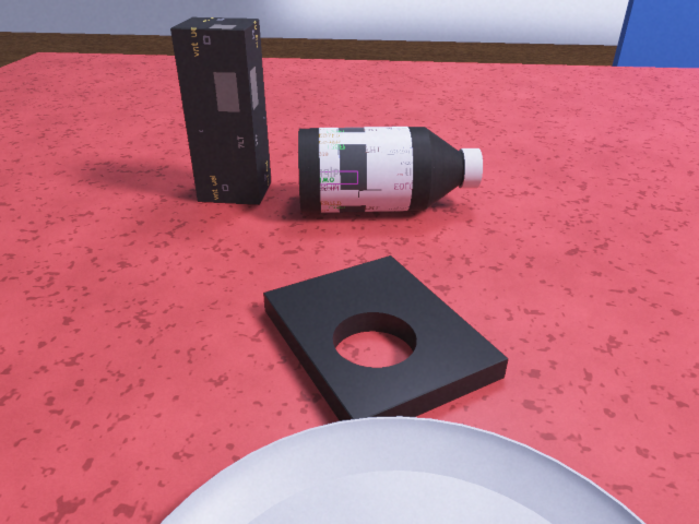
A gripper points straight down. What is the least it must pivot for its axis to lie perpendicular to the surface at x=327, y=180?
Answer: 80°
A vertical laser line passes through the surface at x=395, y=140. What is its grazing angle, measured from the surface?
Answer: 65°
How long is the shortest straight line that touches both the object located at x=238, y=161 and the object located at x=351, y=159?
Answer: 0.029 meters
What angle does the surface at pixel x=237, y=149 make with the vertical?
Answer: 0°
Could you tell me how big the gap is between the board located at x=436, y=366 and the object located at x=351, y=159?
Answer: 0.064 meters
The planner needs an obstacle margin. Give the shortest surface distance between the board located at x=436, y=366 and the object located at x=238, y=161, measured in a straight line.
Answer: 0.129 meters
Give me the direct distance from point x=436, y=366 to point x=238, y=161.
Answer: 0.235 meters
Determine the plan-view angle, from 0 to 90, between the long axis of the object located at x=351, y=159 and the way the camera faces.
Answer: 87°
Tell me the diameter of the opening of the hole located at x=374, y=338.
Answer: 0.043 meters
